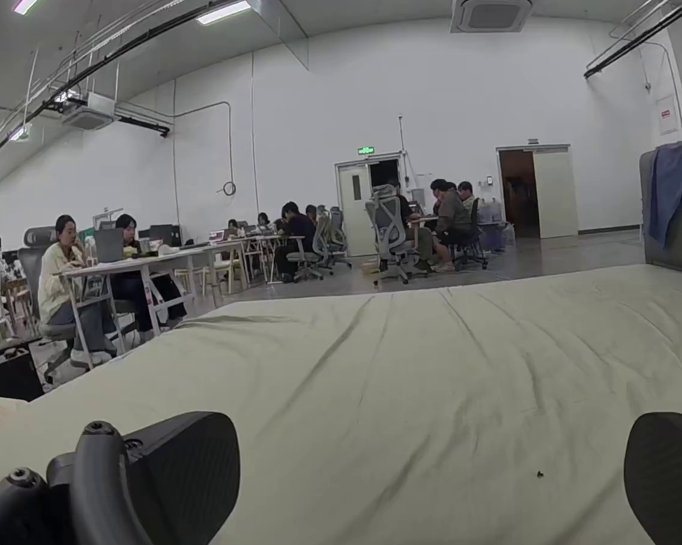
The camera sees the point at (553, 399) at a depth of 1.4 ft.
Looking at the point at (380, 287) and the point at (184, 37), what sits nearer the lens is the point at (380, 287).
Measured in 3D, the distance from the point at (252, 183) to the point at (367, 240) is 9.9 ft.
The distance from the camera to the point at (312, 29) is 21.5 ft.
